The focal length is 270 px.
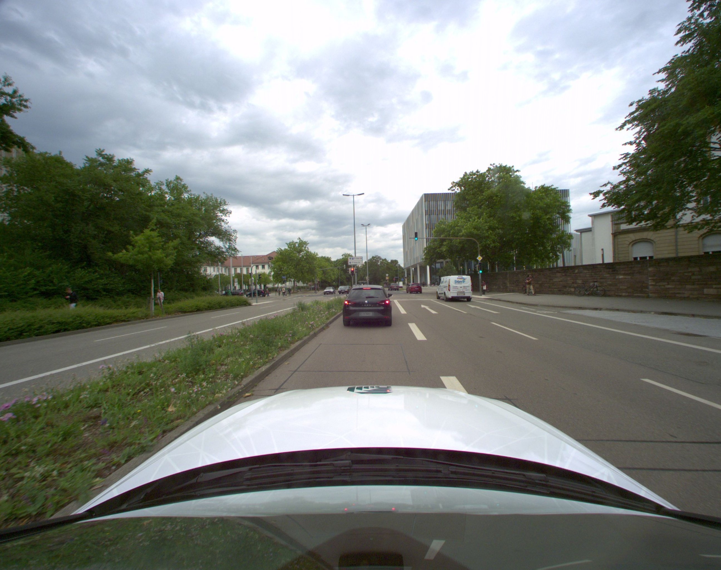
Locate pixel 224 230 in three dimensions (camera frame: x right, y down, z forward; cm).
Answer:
(-2073, -773, 3976)

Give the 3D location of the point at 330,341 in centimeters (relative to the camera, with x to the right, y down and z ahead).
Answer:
(-92, 152, 716)

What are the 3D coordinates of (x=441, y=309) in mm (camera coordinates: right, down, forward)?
(4165, 1413, 14750)

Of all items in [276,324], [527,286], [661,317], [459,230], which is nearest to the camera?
[276,324]

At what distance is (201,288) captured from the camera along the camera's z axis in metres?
31.6

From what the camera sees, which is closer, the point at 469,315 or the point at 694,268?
the point at 469,315

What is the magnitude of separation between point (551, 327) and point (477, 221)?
22.0 metres

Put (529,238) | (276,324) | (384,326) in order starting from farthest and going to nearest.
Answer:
(529,238), (384,326), (276,324)

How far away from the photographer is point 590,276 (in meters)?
19.3

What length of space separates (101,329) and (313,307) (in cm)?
932

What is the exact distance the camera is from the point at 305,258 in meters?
60.8

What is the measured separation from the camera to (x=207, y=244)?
4094 centimetres

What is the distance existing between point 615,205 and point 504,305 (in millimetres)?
7597

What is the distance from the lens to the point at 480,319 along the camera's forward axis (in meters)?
10.9

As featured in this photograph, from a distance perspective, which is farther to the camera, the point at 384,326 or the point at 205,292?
the point at 205,292

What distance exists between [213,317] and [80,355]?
27.3 ft

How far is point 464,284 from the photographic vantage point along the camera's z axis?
19.6 metres

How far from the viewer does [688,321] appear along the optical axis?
934 cm

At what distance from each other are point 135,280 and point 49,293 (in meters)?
6.03

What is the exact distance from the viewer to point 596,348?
6119 millimetres

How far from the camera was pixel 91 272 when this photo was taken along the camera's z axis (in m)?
18.6

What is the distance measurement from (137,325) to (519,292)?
29697mm

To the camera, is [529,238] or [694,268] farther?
[529,238]
